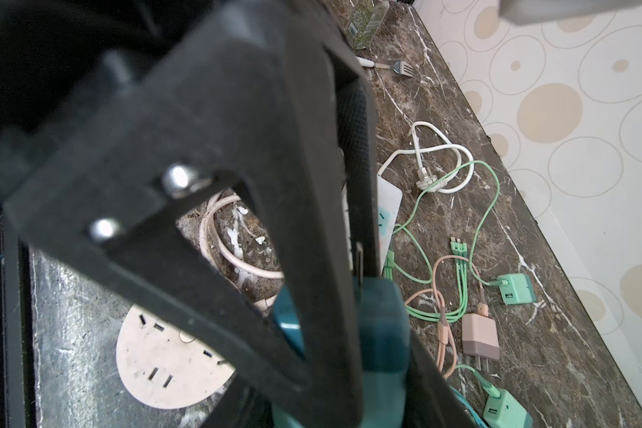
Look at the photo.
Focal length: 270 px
### What's the depth to the plug located at (x=517, y=293)? Answer in centimetres. Just the number.
39.3

### I'm wondering whether the plug located at (x=517, y=293) is less wide than 3 cm. Return a boolean.
false

### How far off is the bottle located at (x=362, y=27) from whoever took this picture? Answer in centimetres. Just the number.
47.4

